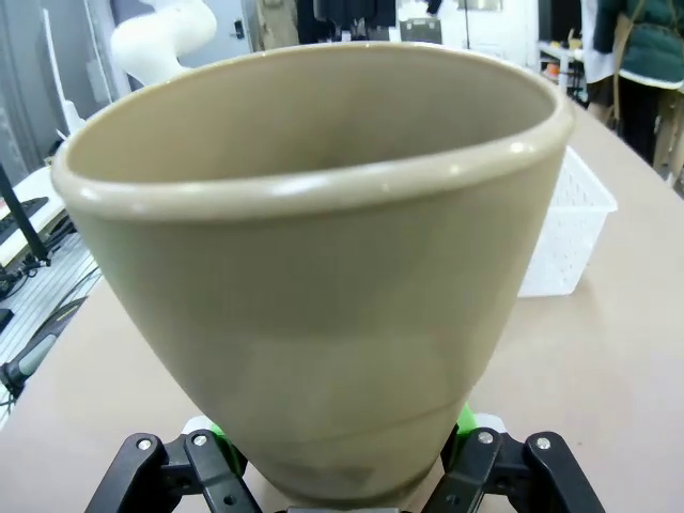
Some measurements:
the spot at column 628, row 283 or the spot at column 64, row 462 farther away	The spot at column 628, row 283
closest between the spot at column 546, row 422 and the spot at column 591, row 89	The spot at column 546, row 422
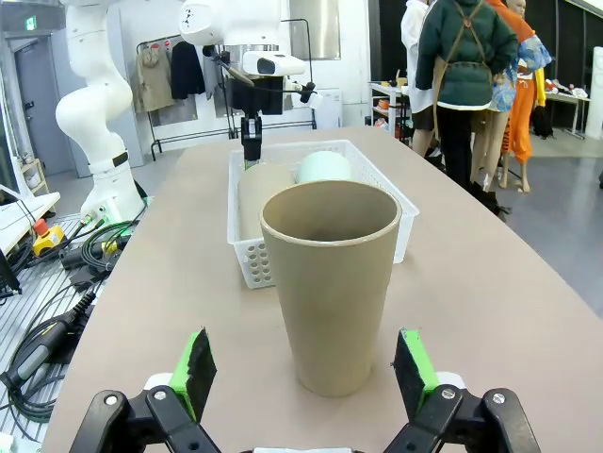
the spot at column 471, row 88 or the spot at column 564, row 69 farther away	The spot at column 564, row 69
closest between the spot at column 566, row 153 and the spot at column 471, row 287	The spot at column 471, row 287
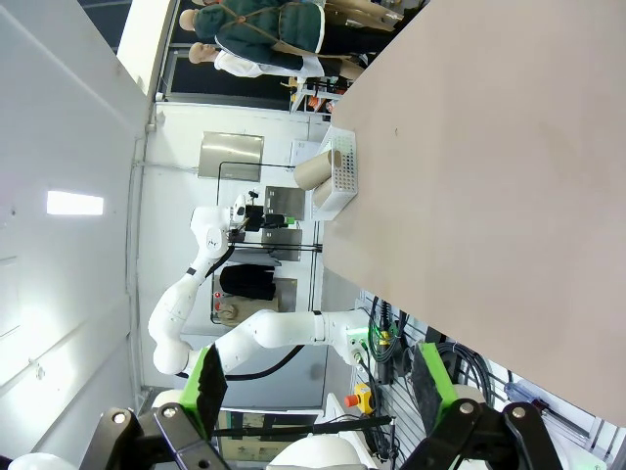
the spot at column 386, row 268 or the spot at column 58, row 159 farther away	The spot at column 58, row 159
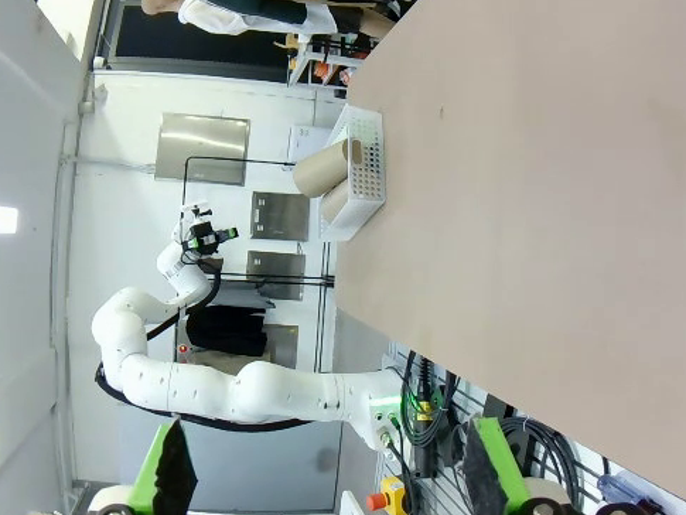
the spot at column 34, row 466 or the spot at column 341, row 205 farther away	The spot at column 34, row 466
